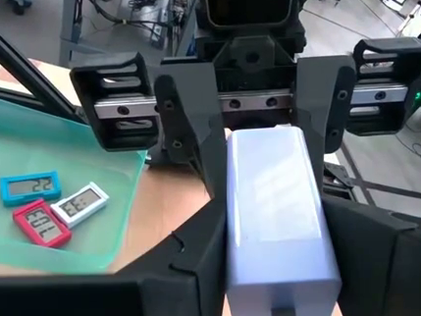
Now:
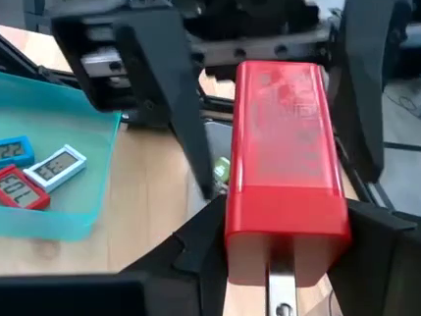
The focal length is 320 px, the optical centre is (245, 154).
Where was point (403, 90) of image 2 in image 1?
[417, 137]
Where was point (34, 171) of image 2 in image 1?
[60, 206]
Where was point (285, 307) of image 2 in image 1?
moved
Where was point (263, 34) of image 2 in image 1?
moved
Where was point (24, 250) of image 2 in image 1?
hidden
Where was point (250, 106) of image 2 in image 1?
moved
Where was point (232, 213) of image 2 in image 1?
moved
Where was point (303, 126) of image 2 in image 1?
moved
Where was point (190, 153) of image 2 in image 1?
moved
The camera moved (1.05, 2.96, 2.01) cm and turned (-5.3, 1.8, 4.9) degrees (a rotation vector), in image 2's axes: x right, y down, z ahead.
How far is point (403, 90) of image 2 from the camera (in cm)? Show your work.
In image 1: (417, 137)
Lens distortion: small
Without the rotation = (417, 137) rotated by (5.3, -1.8, -4.9) degrees = (403, 93)
Disparity in y = 93 - 90 = 3 px, too small to triangulate
Estimated depth ≈ 336.2 cm
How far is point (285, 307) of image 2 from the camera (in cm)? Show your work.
In image 1: it moved, so can't triangulate
Estimated depth ≈ 7.4 cm
